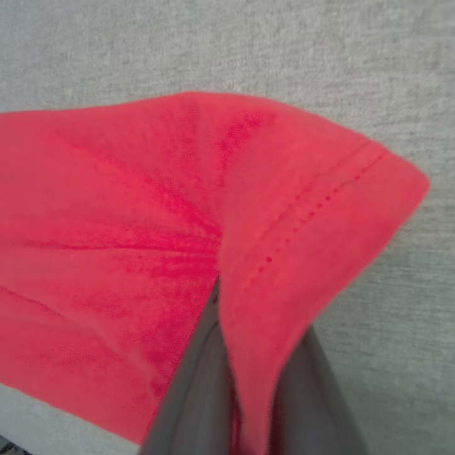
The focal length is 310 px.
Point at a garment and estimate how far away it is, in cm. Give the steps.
Position in the image: (72, 217)
Edges: (107, 428), (140, 101)
Apparent span = √((140 − 107)² + (428 − 101)²) = 329 px
True span ≈ 13.8 cm
Depth = focal length × true span ÷ apparent span = 310 × 13.8 ÷ 329 = 13.0 cm
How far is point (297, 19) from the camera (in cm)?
10.0
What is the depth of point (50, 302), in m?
0.14
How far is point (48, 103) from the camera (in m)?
0.14
